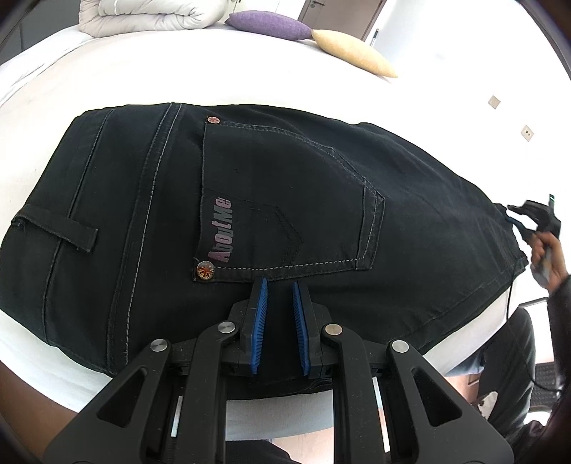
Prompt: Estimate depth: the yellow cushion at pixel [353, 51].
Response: 64.6 cm or so.

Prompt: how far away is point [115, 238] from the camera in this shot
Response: Roughly 10.6 cm from the viewpoint.

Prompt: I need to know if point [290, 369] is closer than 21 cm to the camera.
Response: yes

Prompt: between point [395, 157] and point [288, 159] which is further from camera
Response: Point [395, 157], I'd say.

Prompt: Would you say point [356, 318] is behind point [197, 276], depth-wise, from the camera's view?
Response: yes

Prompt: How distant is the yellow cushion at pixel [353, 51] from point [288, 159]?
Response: 89.5 cm or so.

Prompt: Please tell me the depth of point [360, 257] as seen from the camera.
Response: 15.8 cm.

